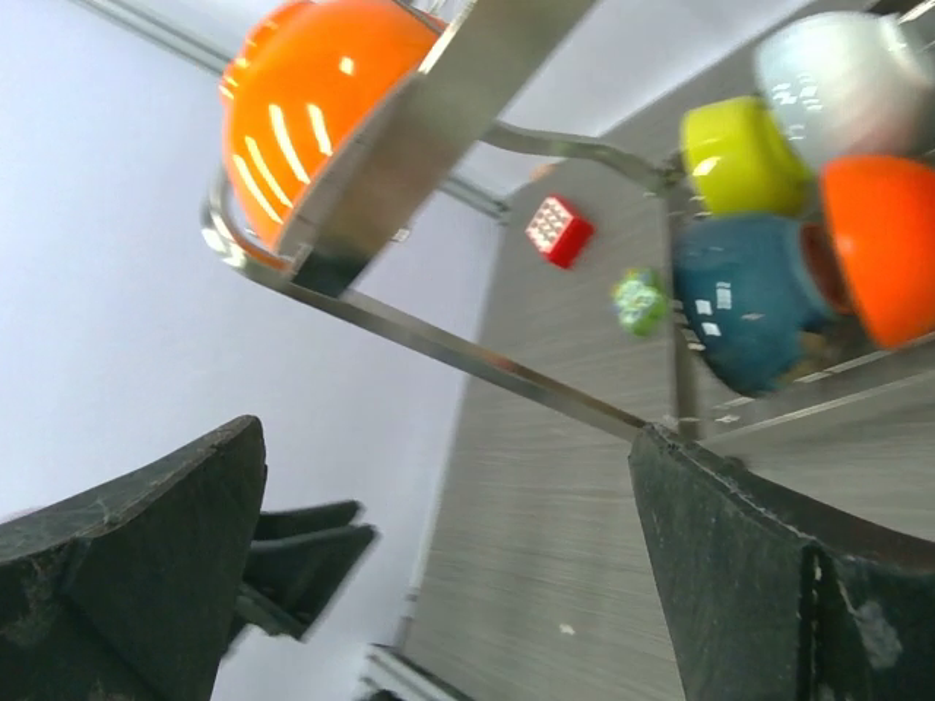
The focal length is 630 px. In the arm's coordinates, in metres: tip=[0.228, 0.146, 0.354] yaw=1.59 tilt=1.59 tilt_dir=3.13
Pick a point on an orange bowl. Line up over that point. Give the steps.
Orange bowl: pixel (916, 251)
Where the gripper would land: right of the picture
Gap right in the picture ≈ 0.063 m (as if seen from straight overhead; perspective puts the point's pixel left of the landing spot)
Gap up in the picture ≈ 0.154 m
Picture right, in the arm's axes = (cos(yaw), sin(yaw)) = (cos(1.59), sin(1.59)) = (-0.019, 1.000)
Picture up, in the arm's axes = (-sin(yaw), cos(yaw)) = (-1.000, -0.019)
Move = gap right × picture right + gap up × picture up = 0.063 × (-0.019, 1.000) + 0.154 × (-1.000, -0.019) = (-0.155, 0.060) m
New position = tip + move = (0.228, 0.146) + (-0.155, 0.060) = (0.073, 0.206) m
Distance to move = √((-0.155)² + 0.060²) = 0.166 m
Already lined up (within 0.02 m)? 0.166 ≥ 0.02, so no
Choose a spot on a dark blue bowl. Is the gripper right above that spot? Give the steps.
Dark blue bowl: pixel (748, 295)
Where the gripper would land: right of the picture
Gap right in the picture ≈ -0.009 m
Gap up in the picture ≈ 0.175 m
Picture right, in the arm's axes = (cos(yaw), sin(yaw)) = (cos(1.59), sin(1.59)) = (-0.019, 1.000)
Picture up, in the arm's axes = (-sin(yaw), cos(yaw)) = (-1.000, -0.019)
Move = gap right × picture right + gap up × picture up = -0.009 × (-0.019, 1.000) + 0.175 × (-1.000, -0.019) = (-0.175, -0.012) m
New position = tip + move = (0.228, 0.146) + (-0.175, -0.012) = (0.053, 0.134) m
Distance to move = √((-0.175)² + (-0.012)²) = 0.175 m
Lined up (within 0.02 m)? 0.175 ≥ 0.02, so no
